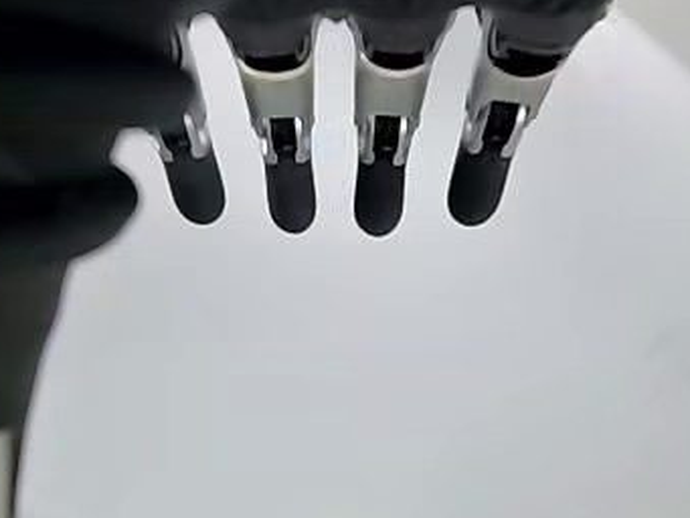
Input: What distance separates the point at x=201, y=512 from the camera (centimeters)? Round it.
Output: 62 cm
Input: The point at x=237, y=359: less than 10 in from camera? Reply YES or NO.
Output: NO
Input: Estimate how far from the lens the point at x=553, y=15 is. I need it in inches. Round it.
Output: 4 in
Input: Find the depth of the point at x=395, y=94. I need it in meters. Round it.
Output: 0.16 m
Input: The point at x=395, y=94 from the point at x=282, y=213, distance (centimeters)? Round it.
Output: 5 cm
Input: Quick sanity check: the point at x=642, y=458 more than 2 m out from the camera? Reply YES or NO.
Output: NO
